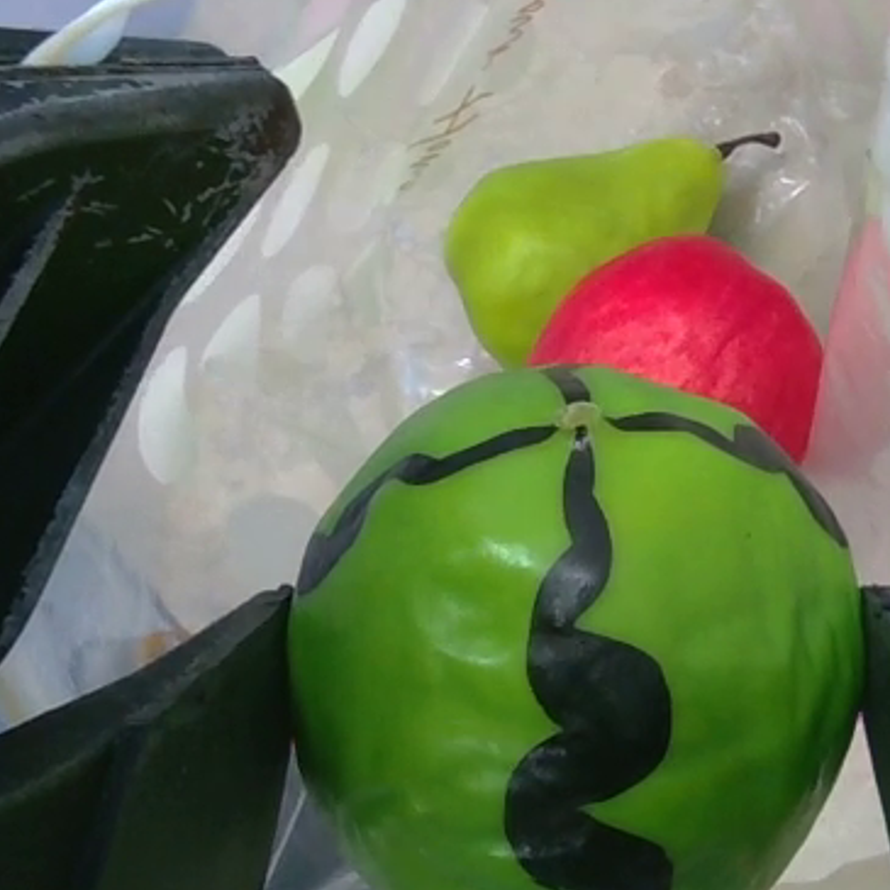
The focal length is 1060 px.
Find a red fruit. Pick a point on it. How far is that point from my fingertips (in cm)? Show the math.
Where the fingertips would meet: at (581, 614), depth ≈ 14.8 cm
Red fruit: at (679, 315), depth ≈ 24.4 cm
Forward = object depth - fingertip depth = 24.4 - 14.8 = 9.6 cm
Right of the fingertips ≈ 2.1 cm
Down from the fingertips ≈ -5.2 cm
Total distance = sqrt(forward^2 + right^2 + down^2) = sqrt(9.6^2 + 2.1^2 + (-5.2)^2) = 11.1 cm
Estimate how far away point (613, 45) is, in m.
0.379
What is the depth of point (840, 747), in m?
0.126
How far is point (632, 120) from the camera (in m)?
0.371
